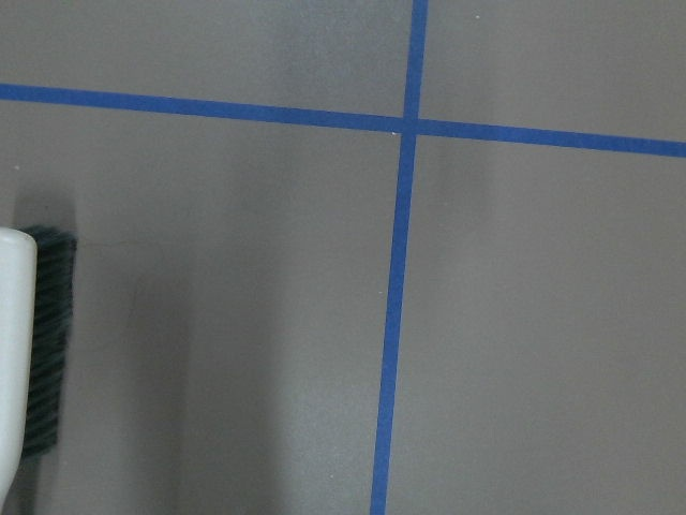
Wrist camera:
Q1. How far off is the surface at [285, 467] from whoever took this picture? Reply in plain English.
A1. The surface at [285, 467] is at a depth of 32.3 cm.

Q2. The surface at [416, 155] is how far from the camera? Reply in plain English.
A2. Along the camera's viewing axis, the surface at [416, 155] is 32.1 cm out.

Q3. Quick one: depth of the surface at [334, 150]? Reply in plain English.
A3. The surface at [334, 150] lies at roughly 32.0 cm from the camera.

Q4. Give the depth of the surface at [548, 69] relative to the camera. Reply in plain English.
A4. The surface at [548, 69] lies at roughly 32.2 cm from the camera.

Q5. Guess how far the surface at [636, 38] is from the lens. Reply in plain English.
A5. The depth of the surface at [636, 38] is 32.3 cm.

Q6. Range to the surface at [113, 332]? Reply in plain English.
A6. The depth at the surface at [113, 332] is 31.8 cm.

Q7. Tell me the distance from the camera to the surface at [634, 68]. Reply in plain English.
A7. The distance between the lens and the surface at [634, 68] is 32.4 cm.

